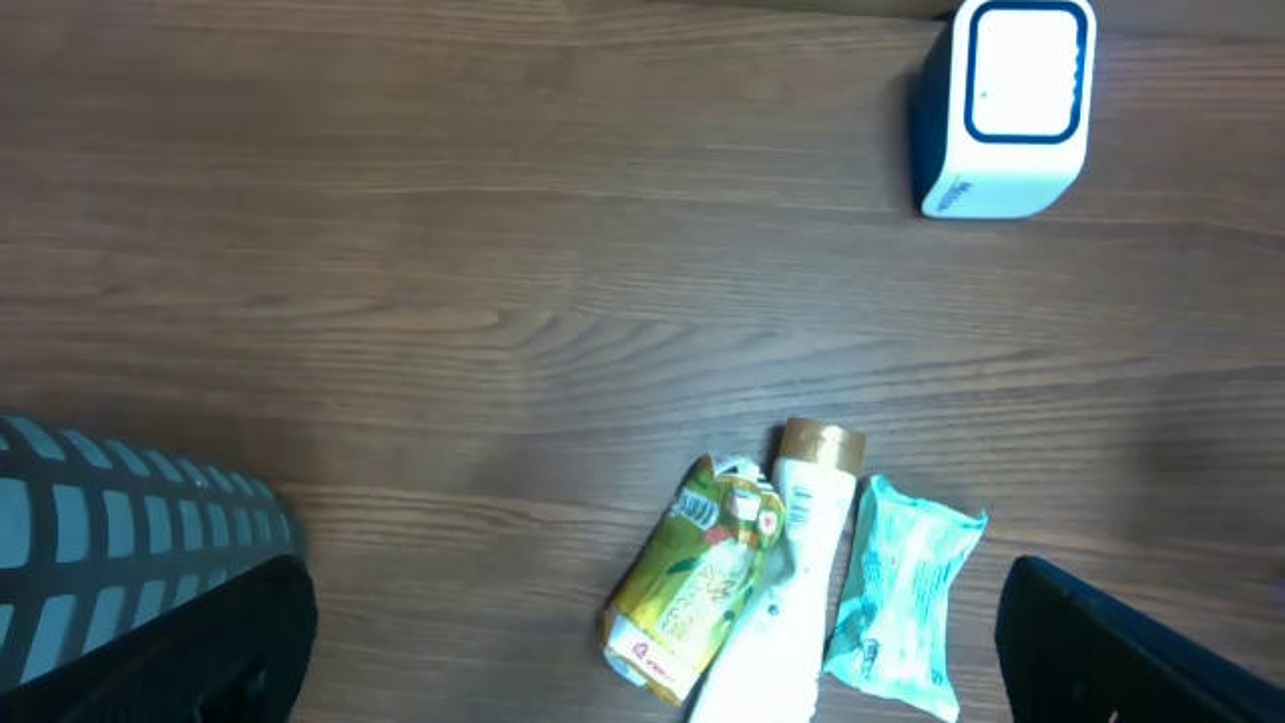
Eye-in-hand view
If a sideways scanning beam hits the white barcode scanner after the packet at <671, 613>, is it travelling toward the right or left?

Right.

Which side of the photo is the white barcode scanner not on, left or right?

Left.

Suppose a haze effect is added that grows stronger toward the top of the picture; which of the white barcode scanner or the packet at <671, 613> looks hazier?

The white barcode scanner.

